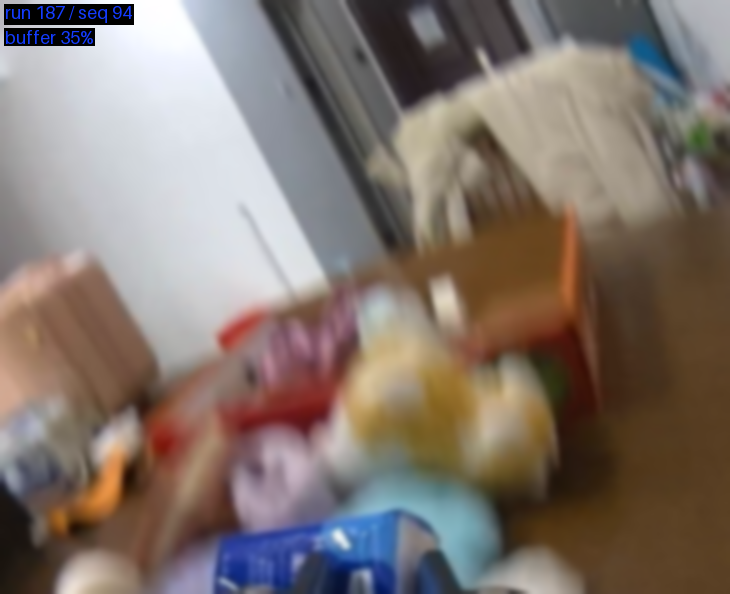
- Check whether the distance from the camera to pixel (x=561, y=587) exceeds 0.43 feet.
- yes
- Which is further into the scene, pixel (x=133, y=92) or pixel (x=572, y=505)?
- Between pixel (x=133, y=92) and pixel (x=572, y=505), the one lying at greater depth is pixel (x=133, y=92).
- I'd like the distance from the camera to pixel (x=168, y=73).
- The distance between the lens and pixel (x=168, y=73) is 9.3 feet.
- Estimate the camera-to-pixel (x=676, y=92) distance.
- In this image, the depth of pixel (x=676, y=92) is roughly 5.9 feet.
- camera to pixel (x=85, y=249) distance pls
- Measured from the camera, pixel (x=85, y=249) is 11.5 feet away.
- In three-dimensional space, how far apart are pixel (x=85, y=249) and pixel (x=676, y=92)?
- A string stretched from pixel (x=85, y=249) to pixel (x=676, y=92) would measure 10.9 feet.
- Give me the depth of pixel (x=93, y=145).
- In camera coordinates, pixel (x=93, y=145) has a depth of 10.4 feet.
